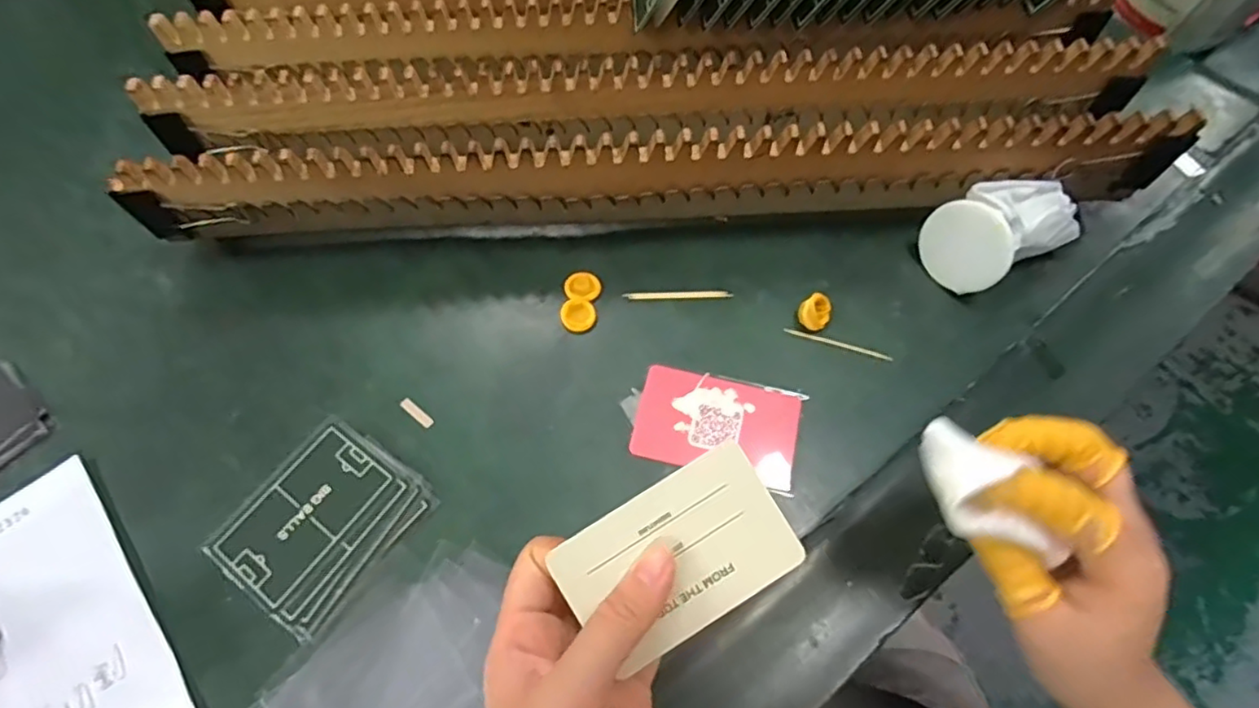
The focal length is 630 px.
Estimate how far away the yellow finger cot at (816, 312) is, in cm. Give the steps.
Edge pixels: (814, 292), (814, 332)
True span ~ 2.4 cm
Apparent span = 332 - 292 = 40 px
Depth = focal length * true span / apparent span = 630 * 2.4 / 40 = 37.8 cm
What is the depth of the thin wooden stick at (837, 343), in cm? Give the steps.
Edge pixels: (783, 329), (892, 359)
True span ~ 6.6 cm
Apparent span = sqrt((892 - 783)**2 + (359 - 329)**2) = 113 px
Depth = focal length * true span / apparent span = 630 * 6.6 / 113 = 36.8 cm
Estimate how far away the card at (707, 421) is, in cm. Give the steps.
Edge pixels: (636, 409), (795, 445)
True span ~ 8.9 cm
Apparent span = sqrt((795 - 636)**2 + (445 - 409)**2) = 163 px
Depth = focal length * true span / apparent span = 630 * 8.9 / 163 = 34.4 cm
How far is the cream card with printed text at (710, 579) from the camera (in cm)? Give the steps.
Edge pixels: (576, 620), (773, 497)
True span ~ 8.6 cm
Apparent span = sqrt((773 - 576)**2 + (620 - 497)**2) = 232 px
Depth = focal length * true span / apparent span = 630 * 8.6 / 232 = 23.4 cm
